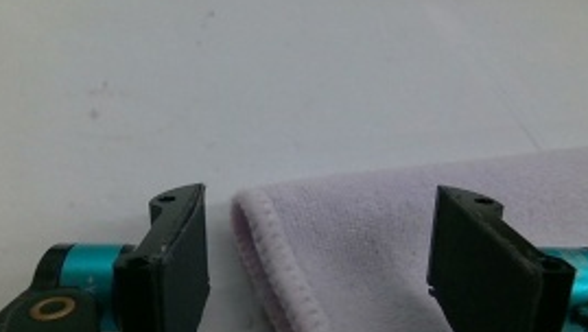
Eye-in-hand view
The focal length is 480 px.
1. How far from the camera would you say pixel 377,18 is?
19.9 cm
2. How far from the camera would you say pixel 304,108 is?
15.4 cm
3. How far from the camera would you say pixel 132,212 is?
11.4 cm
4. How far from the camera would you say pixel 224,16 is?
17.2 cm
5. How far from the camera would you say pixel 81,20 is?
15.1 cm
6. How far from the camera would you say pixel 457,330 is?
8.9 cm
